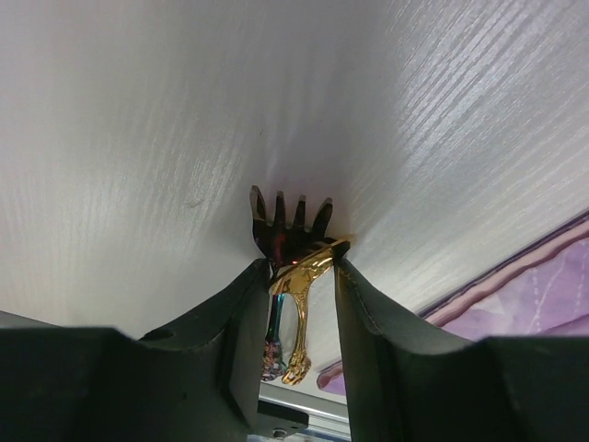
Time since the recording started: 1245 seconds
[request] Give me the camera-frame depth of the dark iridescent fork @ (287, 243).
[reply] approx. 13.0 cm
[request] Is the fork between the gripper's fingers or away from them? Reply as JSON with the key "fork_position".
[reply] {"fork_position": "between the fingers"}
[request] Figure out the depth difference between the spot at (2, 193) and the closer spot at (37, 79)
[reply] approx. 3.8 cm
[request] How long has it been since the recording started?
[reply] It has been 1245 seconds since the recording started.
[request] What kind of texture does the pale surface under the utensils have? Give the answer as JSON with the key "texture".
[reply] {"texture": "wood grain"}
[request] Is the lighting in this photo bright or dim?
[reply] Fairly dim
